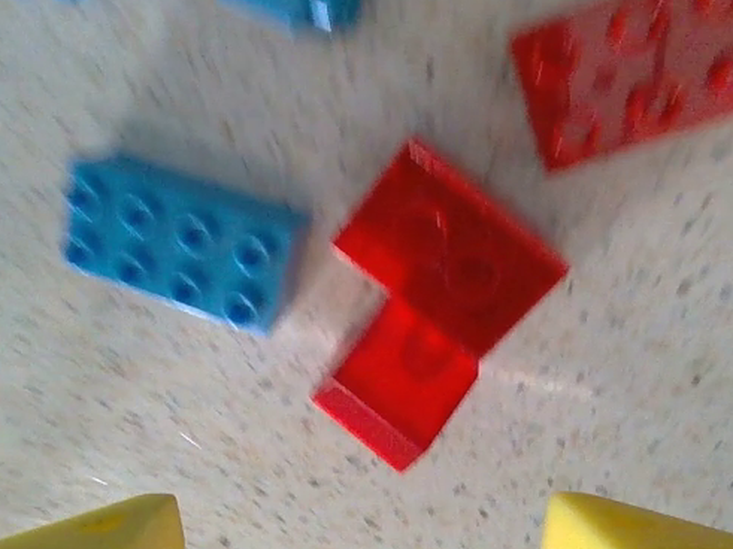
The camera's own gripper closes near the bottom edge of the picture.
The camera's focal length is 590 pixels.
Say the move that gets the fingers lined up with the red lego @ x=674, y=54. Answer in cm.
Move 6.2 cm right and 6.6 cm up.
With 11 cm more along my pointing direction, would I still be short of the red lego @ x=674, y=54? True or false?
False
